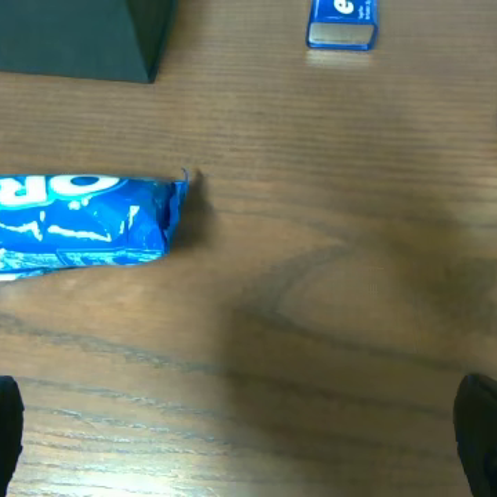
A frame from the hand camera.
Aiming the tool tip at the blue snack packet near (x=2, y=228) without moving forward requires 4in left and 0in up.
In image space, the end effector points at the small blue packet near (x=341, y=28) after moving up.
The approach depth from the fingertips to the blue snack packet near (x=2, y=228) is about 4in.
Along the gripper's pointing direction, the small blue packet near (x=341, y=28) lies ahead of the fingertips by 8in.
